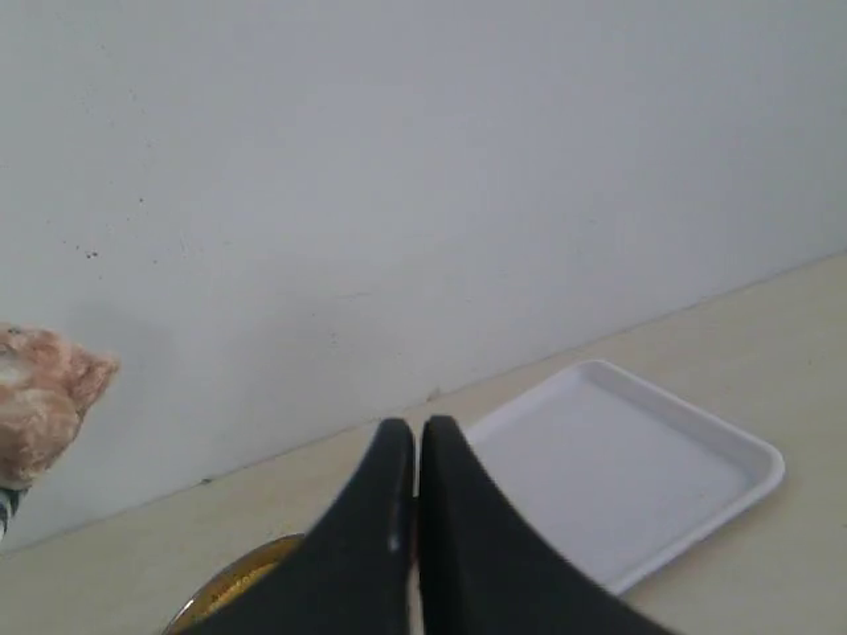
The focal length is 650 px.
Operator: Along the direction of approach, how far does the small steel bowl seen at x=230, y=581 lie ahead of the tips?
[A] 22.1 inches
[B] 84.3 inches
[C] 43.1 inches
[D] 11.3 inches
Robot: [D] 11.3 inches
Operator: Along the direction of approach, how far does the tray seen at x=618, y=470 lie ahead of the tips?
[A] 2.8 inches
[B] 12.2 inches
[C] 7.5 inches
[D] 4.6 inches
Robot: [B] 12.2 inches
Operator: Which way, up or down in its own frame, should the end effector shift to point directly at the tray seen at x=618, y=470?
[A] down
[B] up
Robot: [A] down
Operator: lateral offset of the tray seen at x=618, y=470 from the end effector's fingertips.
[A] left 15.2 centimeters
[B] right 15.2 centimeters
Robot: [B] right 15.2 centimeters
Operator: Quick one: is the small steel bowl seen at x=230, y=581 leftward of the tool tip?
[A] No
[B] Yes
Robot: [B] Yes
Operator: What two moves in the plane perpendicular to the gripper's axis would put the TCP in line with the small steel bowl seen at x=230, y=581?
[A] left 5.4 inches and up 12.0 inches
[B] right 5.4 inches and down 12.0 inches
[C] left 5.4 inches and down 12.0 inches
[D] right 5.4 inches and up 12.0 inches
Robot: [C] left 5.4 inches and down 12.0 inches
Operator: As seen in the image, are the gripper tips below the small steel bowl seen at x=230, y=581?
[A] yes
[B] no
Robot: [B] no
